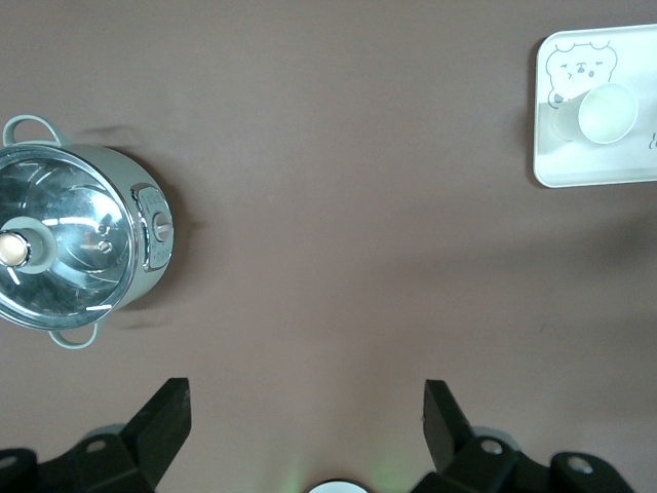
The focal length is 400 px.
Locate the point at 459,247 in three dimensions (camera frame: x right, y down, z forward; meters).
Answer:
(0.204, -0.006, 0.637)

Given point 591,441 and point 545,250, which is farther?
point 591,441

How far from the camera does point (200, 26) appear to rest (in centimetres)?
57.6

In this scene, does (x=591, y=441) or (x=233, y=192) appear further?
(x=591, y=441)

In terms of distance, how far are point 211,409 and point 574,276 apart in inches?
25.75

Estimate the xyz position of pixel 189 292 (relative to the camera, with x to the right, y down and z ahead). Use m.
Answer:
(-0.235, 0.068, 0.656)

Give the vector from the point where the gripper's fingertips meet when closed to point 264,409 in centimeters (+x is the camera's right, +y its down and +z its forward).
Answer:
(-10.8, 21.6, 53.3)

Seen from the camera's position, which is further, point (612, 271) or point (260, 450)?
point (260, 450)

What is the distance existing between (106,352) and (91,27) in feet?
1.69

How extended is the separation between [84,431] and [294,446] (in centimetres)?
37.7

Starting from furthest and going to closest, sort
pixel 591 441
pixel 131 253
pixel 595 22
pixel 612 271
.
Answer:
pixel 591 441 > pixel 612 271 > pixel 595 22 > pixel 131 253

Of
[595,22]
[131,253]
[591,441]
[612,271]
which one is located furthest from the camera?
[591,441]

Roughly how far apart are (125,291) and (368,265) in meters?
0.35

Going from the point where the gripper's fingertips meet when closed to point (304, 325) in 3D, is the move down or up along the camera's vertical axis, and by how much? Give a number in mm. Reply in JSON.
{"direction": "down", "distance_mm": 61}

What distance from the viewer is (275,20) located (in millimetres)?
574

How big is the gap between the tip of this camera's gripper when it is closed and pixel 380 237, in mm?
486

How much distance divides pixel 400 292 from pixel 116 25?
0.59m

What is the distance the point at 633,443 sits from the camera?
704mm

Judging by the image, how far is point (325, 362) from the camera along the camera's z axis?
0.68 meters

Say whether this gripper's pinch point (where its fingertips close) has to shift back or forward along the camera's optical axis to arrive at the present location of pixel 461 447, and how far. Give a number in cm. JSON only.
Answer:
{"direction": "back", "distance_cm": 5.1}

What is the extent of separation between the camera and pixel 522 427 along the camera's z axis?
70.0 cm

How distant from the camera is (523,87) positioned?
590 mm

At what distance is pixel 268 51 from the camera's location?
0.58 meters

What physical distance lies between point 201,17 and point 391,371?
0.63 m

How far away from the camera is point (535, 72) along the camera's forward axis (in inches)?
22.97

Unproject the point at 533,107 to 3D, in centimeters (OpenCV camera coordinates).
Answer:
(30.3, -21.6, 59.4)

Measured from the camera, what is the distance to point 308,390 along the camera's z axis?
0.69 m
